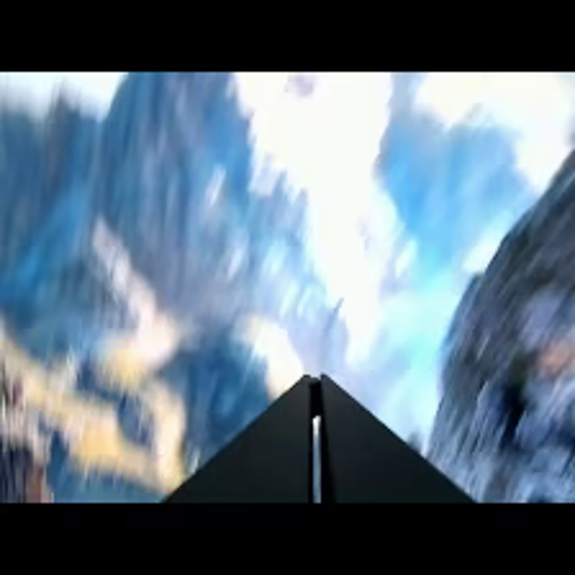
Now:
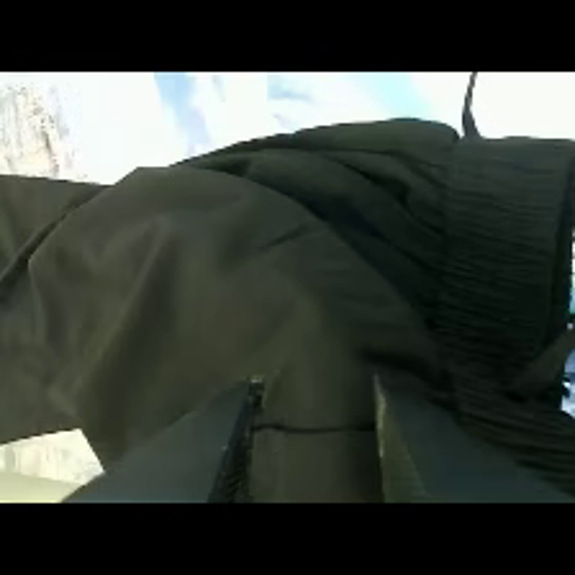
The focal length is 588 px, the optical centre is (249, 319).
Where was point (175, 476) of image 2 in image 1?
on the gripper
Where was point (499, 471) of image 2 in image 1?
on the gripper
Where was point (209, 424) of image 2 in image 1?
on the gripper
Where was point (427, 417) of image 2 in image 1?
on the gripper
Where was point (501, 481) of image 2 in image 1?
on the gripper
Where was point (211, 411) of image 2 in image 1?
on the gripper
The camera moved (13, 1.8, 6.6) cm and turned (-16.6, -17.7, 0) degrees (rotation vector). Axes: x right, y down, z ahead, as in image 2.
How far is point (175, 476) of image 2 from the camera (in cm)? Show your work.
In image 1: it moves with the camera, so can't triangulate
Depth by eye ≈ 10.8 cm
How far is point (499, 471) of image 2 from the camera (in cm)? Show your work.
In image 1: it moves with the camera, so can't triangulate
Depth by eye ≈ 11.0 cm
